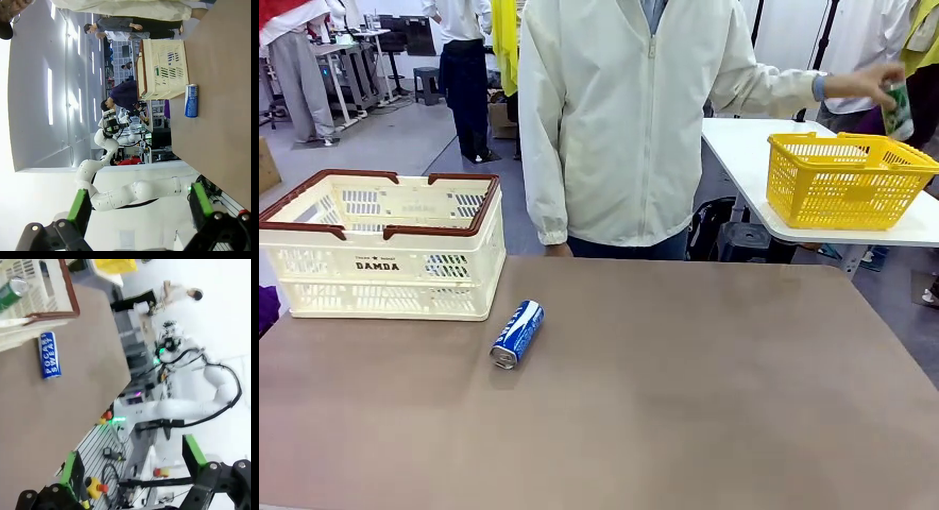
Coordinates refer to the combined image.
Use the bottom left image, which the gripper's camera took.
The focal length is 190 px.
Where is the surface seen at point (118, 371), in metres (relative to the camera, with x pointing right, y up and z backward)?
(-0.039, 0.071, -1.048)

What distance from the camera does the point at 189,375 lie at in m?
3.285

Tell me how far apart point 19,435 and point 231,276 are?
14.381 ft

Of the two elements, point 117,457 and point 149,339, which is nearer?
point 117,457

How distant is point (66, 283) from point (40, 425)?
1.162 feet

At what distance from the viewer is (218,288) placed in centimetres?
332.3

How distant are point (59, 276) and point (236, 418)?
433.6 centimetres

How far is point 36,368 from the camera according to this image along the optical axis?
1.592 ft

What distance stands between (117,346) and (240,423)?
11.805ft

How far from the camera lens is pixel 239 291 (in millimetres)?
3168

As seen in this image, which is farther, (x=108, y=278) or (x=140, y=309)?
(x=140, y=309)

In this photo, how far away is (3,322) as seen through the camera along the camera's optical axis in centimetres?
19.9

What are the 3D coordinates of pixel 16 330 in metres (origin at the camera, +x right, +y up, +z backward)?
(-0.166, 0.084, -0.249)

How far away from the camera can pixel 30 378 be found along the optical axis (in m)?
0.457

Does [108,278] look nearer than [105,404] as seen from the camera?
No

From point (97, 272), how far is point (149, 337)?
1.824 metres

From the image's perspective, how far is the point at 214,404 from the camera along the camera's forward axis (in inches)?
38.26

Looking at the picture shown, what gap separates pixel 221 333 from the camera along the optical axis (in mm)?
3737

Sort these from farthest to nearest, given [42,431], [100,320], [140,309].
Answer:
1. [140,309]
2. [100,320]
3. [42,431]

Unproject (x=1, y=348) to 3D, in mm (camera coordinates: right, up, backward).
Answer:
(-274, 80, -351)

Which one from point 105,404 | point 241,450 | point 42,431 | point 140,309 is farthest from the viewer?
point 241,450

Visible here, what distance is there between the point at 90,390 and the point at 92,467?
38.8 cm

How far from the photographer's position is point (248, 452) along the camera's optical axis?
2.720 metres
